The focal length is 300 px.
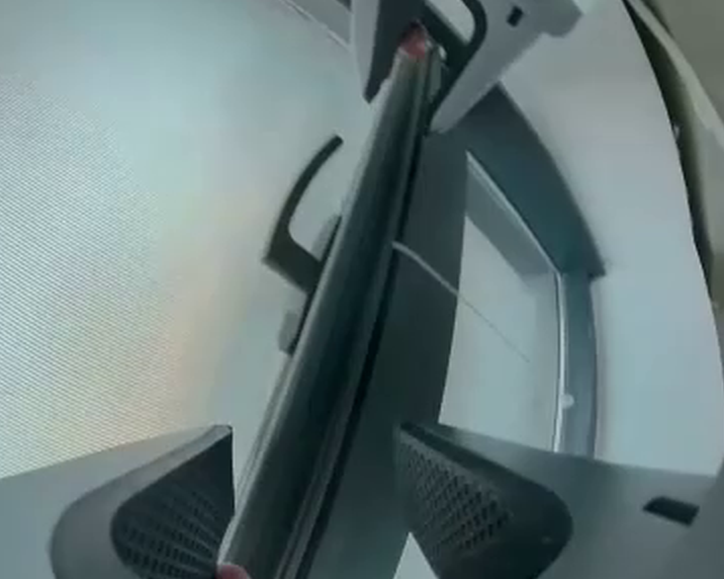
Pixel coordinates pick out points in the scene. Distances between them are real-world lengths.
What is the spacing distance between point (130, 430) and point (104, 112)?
0.23 metres

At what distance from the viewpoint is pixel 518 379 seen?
572 millimetres

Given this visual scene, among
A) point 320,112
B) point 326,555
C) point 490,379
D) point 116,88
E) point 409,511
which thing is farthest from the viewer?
point 490,379

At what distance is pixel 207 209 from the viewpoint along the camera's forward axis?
20.5 centimetres

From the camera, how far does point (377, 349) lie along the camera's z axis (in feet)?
0.62

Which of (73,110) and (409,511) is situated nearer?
(409,511)

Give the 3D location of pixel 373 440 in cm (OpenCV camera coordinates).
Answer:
(0.9, 9.1, 17.7)

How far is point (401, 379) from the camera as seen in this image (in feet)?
0.67

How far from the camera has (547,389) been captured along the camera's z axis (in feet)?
2.13

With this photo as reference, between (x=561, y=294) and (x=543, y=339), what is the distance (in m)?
0.18

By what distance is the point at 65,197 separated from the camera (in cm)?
13.9

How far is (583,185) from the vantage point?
0.59 metres

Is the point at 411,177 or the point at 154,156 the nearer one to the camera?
the point at 154,156

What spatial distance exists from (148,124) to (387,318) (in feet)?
0.76

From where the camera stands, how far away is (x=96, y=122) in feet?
0.51

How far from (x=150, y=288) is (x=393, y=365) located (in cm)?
16.8

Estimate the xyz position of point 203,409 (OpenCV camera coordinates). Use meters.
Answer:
(-0.103, 0.082, 0.178)

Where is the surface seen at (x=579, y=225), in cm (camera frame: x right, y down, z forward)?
(51.9, -14.6, 66.1)

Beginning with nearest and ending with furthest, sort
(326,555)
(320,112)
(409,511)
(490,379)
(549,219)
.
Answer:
(409,511) < (326,555) < (320,112) < (490,379) < (549,219)

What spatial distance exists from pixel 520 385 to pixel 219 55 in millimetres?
702

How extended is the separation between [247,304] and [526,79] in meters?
0.56

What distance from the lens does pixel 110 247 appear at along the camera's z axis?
156 mm

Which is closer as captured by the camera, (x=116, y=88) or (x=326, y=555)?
(x=326, y=555)
